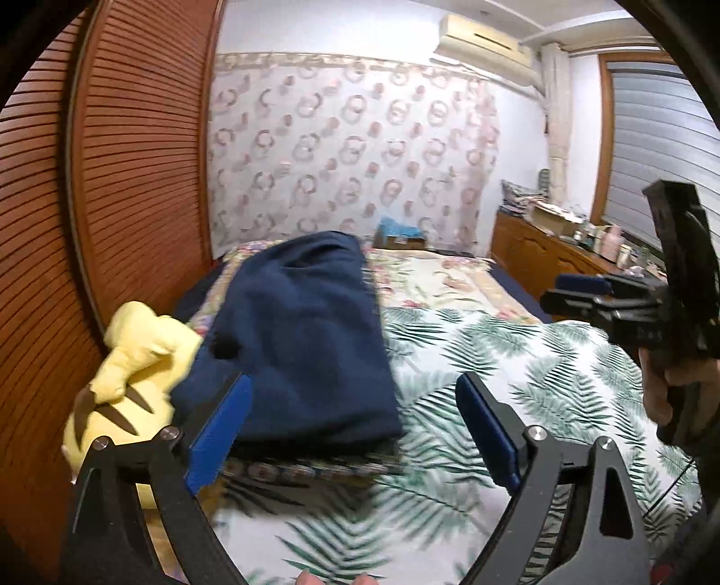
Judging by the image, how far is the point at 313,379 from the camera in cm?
18.6

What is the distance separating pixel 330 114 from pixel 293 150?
1.212ft

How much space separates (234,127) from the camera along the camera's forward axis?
1.55 metres

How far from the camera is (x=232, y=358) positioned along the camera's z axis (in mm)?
198

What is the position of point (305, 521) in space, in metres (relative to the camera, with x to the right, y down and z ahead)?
(-0.035, 0.156, 0.151)

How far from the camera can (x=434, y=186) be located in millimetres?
1920

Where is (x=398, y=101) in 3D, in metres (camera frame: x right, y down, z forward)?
(0.322, -1.435, 1.592)

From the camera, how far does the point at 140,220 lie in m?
0.57

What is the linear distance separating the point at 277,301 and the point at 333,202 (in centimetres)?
184.3

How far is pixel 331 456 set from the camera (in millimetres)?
158

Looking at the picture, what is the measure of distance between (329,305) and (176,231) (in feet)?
2.79

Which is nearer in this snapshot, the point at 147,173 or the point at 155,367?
the point at 155,367

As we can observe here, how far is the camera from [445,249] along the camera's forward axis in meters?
2.15

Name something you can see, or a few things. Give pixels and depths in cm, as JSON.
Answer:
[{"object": "leaf-print sheet", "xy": [518, 369], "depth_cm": 31.7}, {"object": "yellow plush toy", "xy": [131, 374], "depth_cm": 31.1}, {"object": "folded navy garment", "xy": [306, 333], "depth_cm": 21.3}, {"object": "wooden dresser", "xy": [549, 257], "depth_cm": 149.2}]

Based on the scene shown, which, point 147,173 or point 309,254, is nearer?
point 309,254

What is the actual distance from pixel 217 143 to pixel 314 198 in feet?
2.79

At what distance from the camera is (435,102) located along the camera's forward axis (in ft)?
5.23

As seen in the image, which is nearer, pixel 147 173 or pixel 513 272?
pixel 147 173
